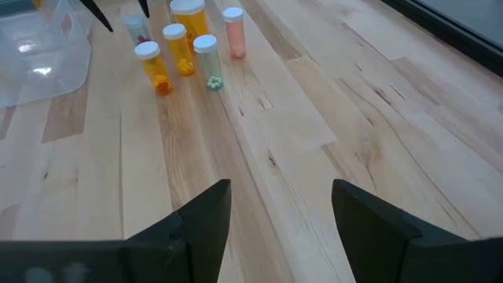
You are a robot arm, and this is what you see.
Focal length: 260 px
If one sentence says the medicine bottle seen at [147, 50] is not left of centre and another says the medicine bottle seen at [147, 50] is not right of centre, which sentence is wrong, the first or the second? The first.
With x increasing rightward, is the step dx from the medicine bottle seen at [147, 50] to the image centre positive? Yes.
